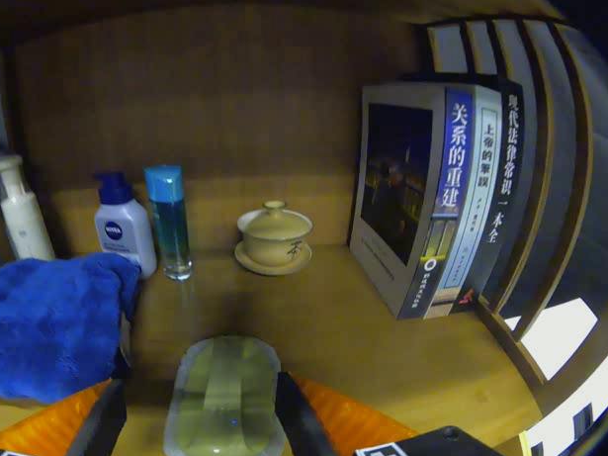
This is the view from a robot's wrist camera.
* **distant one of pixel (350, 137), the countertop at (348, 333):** Pixel (350, 137)
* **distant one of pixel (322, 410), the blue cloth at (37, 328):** The blue cloth at (37, 328)
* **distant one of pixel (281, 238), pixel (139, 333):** Pixel (281, 238)
